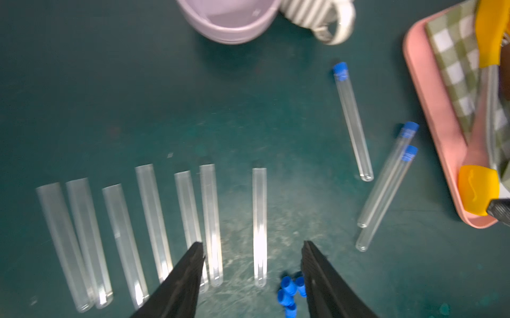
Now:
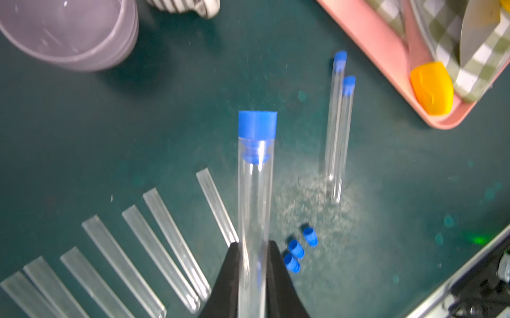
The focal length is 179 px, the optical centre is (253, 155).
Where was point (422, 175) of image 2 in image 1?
[437, 257]
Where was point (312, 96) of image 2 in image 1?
[374, 148]
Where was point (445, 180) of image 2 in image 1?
[455, 271]
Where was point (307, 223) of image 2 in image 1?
[327, 256]
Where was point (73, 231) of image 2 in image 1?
[123, 169]
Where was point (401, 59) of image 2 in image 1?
[457, 151]
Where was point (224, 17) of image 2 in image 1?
[328, 48]
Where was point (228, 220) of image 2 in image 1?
[263, 222]
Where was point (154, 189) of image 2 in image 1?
[213, 165]
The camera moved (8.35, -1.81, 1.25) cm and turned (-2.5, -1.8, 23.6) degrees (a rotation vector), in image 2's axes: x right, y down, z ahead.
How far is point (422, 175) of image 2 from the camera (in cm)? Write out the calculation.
In image 1: (437, 257)
Lens distortion: small, but non-square pixels can throw off triangulation
Depth ≈ 25.6 cm
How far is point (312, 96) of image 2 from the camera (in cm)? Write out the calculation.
In image 1: (374, 148)
Lens distortion: small
Without the rotation = (374, 148) rotated by (2.5, 1.8, -23.6) degrees = (368, 90)
Shift in x = 368 − 312 = 56 px
Pixels from centre = 368 − 253 = 115 px
Depth = (focal length × move right − pixels from centre × move ahead) / shift = (179 × 8.35 − 115 × 1.25) / 56 = (1494.65 − 143.75) / 56 = 1350.9 / 56 = 24.1 cm
